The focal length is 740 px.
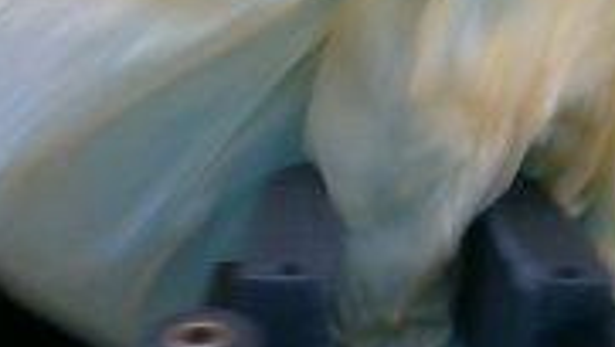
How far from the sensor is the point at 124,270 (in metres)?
0.118

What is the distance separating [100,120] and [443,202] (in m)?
0.050

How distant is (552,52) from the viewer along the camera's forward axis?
0.092 meters

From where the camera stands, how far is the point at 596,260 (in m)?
0.083

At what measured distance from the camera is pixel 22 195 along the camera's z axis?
112mm

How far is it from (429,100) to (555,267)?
2.7cm

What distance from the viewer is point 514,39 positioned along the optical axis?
0.092m

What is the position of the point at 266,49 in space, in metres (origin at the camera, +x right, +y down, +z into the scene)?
(-0.005, -0.017, 0.104)

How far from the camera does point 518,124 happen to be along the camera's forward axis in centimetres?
9.4

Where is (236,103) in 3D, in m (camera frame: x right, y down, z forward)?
(-0.010, -0.010, 0.106)

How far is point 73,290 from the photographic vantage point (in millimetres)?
121

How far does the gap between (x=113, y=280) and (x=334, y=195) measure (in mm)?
41

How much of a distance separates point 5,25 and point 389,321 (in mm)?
69

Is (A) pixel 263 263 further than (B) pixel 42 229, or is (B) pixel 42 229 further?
(B) pixel 42 229

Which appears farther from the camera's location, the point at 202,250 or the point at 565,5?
the point at 202,250

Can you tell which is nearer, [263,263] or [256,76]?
[263,263]

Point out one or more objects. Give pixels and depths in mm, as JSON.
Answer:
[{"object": "bag", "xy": [147, 96], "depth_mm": 106}]

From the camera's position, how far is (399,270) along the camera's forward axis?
98 millimetres
